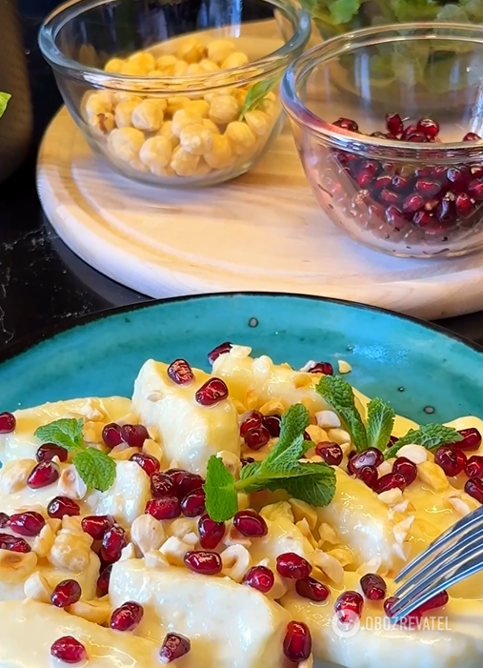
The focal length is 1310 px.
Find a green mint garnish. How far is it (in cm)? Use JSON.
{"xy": [272, 472], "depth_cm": 38.5}
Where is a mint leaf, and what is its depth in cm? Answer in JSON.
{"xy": [426, 438], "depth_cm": 42.1}
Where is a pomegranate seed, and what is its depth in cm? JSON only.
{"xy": [297, 641], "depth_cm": 35.2}
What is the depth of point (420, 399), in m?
0.463
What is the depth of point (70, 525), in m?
0.385
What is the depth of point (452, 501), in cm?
39.8
